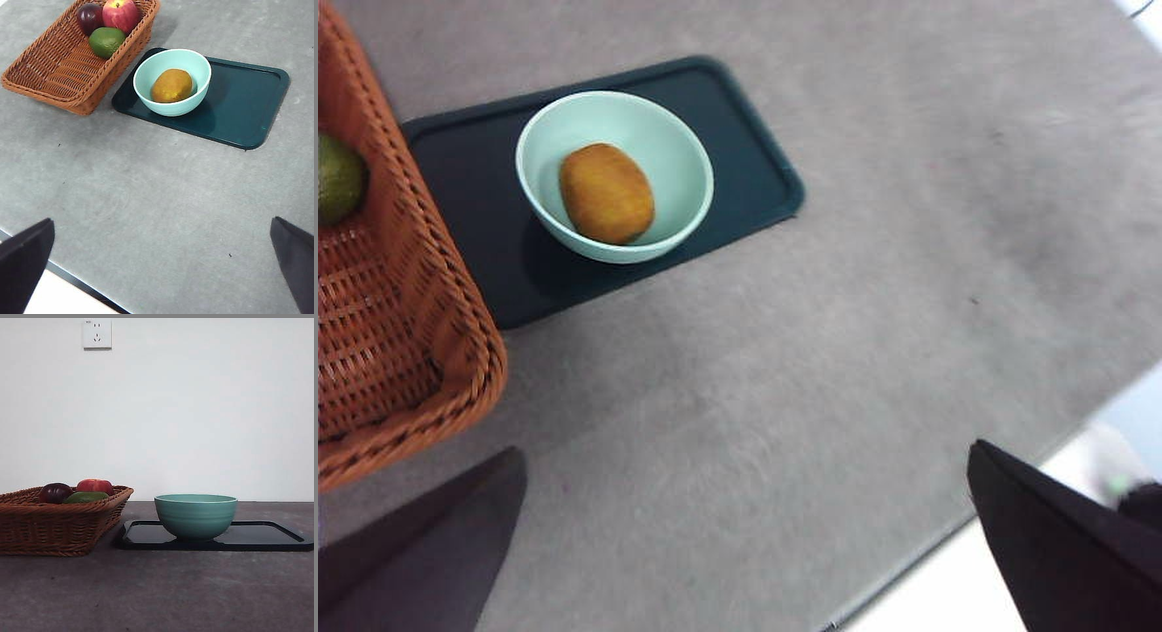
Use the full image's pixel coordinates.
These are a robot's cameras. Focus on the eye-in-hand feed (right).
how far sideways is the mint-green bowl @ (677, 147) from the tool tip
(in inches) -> For the mint-green bowl @ (677, 147): 2.1 in to the left.
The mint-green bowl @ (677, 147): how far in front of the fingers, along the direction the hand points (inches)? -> Estimated 13.1 in.
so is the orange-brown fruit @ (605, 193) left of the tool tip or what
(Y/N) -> Y.
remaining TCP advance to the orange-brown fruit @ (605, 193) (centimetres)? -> It's 28.4 cm.
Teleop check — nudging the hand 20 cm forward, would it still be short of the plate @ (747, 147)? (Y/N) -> Y.
